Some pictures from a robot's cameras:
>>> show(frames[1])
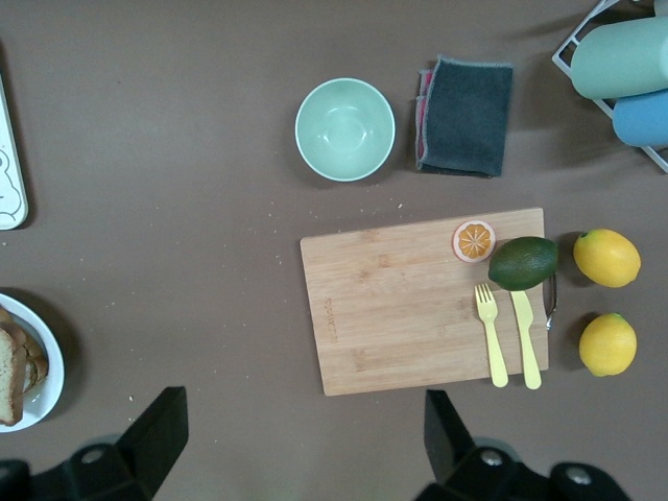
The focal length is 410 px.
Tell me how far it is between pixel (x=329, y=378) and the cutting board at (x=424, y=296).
18.3 centimetres
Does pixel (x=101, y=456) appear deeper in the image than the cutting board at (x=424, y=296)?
No
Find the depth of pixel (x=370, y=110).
49.9 centimetres
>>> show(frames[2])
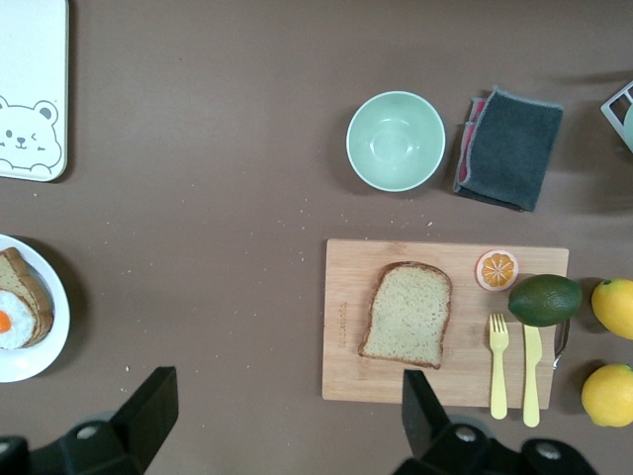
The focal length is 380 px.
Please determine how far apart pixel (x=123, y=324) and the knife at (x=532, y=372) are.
60.3 centimetres
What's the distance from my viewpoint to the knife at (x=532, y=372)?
53.6 centimetres
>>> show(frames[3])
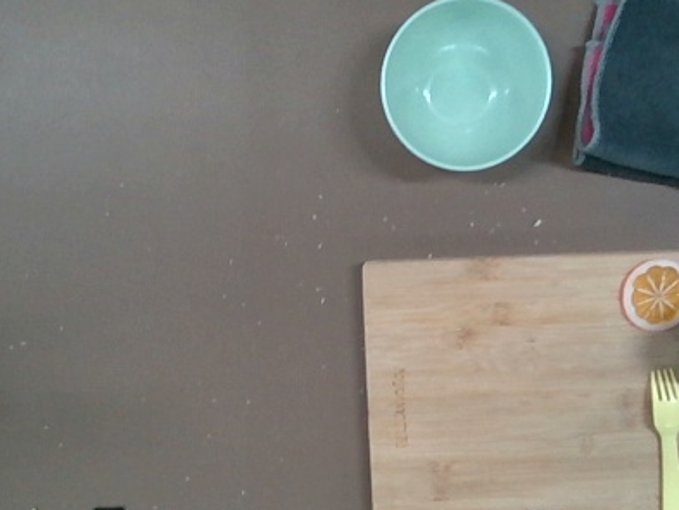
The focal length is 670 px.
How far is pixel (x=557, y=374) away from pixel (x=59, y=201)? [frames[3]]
42.9 centimetres
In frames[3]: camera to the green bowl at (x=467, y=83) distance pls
50.9 centimetres
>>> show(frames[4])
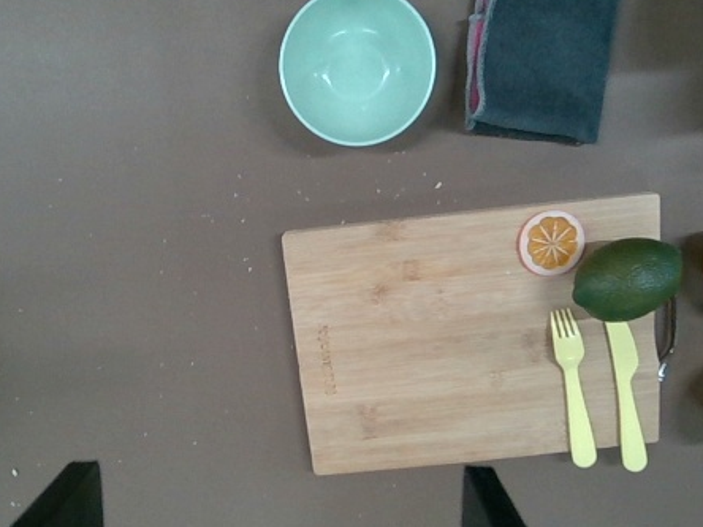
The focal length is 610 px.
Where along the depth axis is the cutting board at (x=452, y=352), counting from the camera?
56.1 centimetres
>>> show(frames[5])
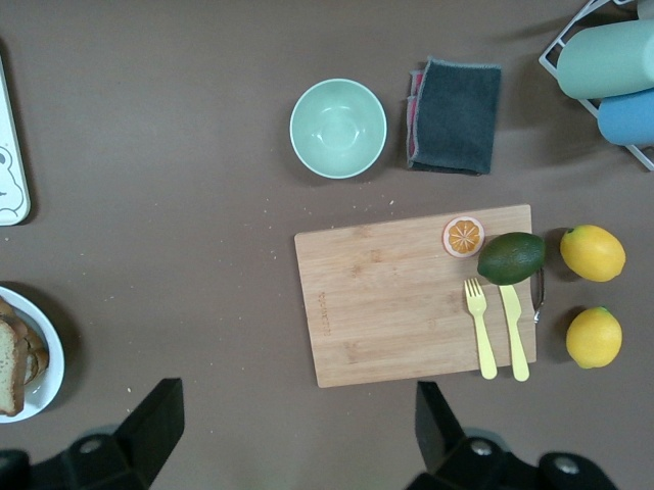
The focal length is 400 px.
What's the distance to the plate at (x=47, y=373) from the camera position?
59.7 centimetres
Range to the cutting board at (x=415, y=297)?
56.6 centimetres
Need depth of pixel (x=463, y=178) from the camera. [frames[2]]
49.0 centimetres
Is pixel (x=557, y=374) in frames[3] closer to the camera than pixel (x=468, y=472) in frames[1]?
No
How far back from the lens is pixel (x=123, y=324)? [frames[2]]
57.6 centimetres
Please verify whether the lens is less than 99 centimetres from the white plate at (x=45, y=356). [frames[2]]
Yes
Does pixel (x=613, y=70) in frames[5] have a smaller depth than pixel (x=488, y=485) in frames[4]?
No
